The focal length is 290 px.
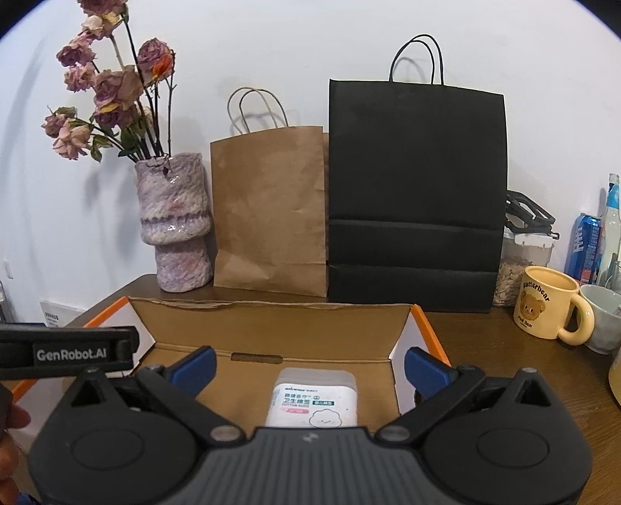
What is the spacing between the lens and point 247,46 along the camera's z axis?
40.5cm

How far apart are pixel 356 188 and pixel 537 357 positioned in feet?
1.099

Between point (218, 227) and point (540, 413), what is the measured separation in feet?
1.723

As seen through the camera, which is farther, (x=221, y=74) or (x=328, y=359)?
(x=221, y=74)

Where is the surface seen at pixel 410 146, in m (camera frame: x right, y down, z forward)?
(0.132, -0.180, 0.343)

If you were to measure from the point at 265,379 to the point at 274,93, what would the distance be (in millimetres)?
466

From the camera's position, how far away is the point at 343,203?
0.386 metres

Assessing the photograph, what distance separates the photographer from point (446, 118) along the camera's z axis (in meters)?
0.316

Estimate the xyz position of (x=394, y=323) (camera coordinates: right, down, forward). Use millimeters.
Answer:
(83, 44, 284)

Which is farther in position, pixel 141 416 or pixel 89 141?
pixel 89 141

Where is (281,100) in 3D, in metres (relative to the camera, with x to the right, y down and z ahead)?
(-0.054, -0.322, 0.443)

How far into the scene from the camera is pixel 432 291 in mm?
402

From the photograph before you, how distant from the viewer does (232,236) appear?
49.5 cm

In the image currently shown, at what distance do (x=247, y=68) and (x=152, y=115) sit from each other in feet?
0.675

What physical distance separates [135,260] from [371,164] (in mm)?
601

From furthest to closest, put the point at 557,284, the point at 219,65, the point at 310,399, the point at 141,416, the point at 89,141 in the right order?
1. the point at 219,65
2. the point at 89,141
3. the point at 557,284
4. the point at 310,399
5. the point at 141,416

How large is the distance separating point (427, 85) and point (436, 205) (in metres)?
0.175

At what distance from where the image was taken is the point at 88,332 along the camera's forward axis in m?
0.104

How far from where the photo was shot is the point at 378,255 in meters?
0.400

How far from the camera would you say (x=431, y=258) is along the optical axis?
1.268ft

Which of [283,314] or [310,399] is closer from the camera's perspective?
[310,399]

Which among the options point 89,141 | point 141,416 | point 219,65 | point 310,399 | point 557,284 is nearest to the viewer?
point 141,416

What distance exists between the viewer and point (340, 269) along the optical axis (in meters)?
0.417
